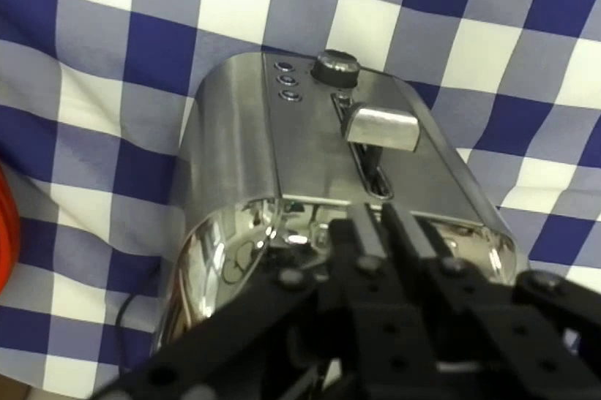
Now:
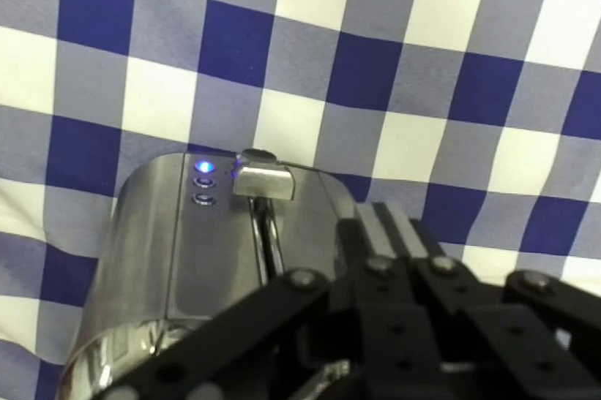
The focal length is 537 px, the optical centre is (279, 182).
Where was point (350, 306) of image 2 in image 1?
on the gripper
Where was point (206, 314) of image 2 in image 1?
[313, 195]
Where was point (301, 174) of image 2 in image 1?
[375, 78]
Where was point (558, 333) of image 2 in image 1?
on the gripper
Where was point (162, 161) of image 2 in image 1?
[241, 60]
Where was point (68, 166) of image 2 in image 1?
[144, 63]
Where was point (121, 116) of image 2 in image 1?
[197, 14]
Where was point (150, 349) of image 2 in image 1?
[262, 229]
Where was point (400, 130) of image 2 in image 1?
[473, 38]
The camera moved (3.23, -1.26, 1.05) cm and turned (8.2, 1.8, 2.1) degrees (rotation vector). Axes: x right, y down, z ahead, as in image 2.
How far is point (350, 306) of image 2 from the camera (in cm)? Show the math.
Match in image 1: it moves with the camera, so can't triangulate
Depth by eye: about 12.1 cm
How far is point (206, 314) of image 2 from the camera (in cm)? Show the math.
Match in image 1: (313, 195)
Lens distortion: small
With the camera's turn undone = (313, 195) rotated by (-8.2, -1.8, -2.1) degrees = (298, 272)
Parallax in x = 298 - 206 = 92 px
Pixels from centre = 298 - 279 = 19 px
Depth = (focal length * move right - pixels from centre * move ahead) / parallax = (537 * 3.23 - 19 * 1.05) / 92 = (1734.51 - 19.95) / 92 = 1714.56 / 92 = 18.6 cm
